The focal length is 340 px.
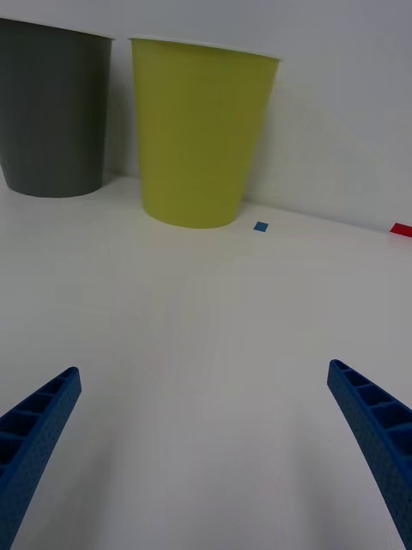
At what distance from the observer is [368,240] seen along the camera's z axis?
55.6 centimetres

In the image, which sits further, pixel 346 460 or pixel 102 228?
pixel 102 228

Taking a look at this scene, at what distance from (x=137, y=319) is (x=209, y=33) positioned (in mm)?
472

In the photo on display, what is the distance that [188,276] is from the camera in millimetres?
388

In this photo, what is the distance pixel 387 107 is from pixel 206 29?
30.3cm

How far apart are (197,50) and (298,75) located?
219 millimetres

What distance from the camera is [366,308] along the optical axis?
38.0 cm

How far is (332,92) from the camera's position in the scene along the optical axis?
1.686 ft

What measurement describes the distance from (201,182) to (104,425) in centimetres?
34.0

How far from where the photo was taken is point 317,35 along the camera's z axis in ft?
1.583

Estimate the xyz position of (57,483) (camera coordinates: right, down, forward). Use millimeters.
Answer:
(-83, 117, 188)

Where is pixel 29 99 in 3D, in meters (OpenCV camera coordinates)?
(-0.236, -0.238, 0.450)

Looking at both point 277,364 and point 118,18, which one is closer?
point 277,364

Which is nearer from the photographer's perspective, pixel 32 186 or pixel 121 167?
pixel 32 186

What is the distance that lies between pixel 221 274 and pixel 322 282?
127 millimetres

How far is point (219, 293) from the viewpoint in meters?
0.367

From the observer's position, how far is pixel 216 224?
51.7 centimetres

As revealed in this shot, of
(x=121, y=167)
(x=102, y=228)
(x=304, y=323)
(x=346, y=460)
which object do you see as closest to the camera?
(x=346, y=460)

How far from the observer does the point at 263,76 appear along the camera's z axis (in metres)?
0.411

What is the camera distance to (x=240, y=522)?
18.2cm

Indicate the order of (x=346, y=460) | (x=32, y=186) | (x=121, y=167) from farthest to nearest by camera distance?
(x=121, y=167) → (x=32, y=186) → (x=346, y=460)

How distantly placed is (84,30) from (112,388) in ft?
1.993

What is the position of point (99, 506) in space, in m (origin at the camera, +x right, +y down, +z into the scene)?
(-0.057, 0.125, 0.181)
